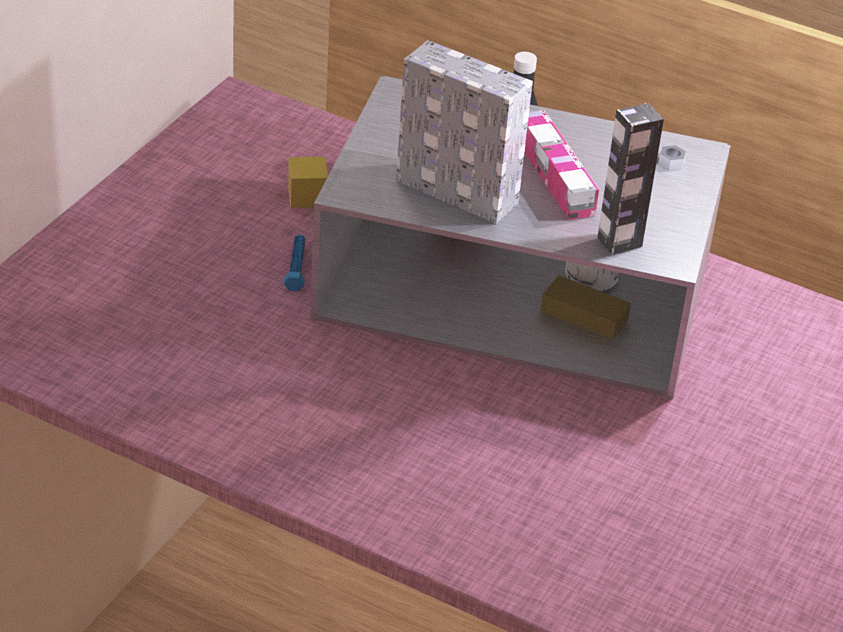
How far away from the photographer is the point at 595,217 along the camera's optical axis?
2.546 meters

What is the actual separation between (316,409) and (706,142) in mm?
650

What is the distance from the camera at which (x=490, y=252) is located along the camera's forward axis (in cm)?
277.6

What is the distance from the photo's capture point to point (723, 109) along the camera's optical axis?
309.4 centimetres

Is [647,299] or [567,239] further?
[647,299]

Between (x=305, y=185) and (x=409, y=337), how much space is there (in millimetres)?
321

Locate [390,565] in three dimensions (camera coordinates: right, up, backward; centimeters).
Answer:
(-3.7, -29.2, -232.9)

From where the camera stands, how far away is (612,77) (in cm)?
316.4

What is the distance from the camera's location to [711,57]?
305.3cm

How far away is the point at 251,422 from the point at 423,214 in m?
0.341

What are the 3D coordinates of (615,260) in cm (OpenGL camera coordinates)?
(24.2, 6.9, -247.8)

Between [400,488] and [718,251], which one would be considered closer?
[400,488]

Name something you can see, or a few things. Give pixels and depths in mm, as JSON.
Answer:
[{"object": "block", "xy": [585, 307], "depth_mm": 2649}]

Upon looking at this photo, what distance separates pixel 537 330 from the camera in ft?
8.699

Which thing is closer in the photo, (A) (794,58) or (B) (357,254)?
(B) (357,254)

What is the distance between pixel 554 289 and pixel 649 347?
0.490 feet

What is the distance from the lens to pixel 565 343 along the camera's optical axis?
2634mm

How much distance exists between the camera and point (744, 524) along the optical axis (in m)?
2.408
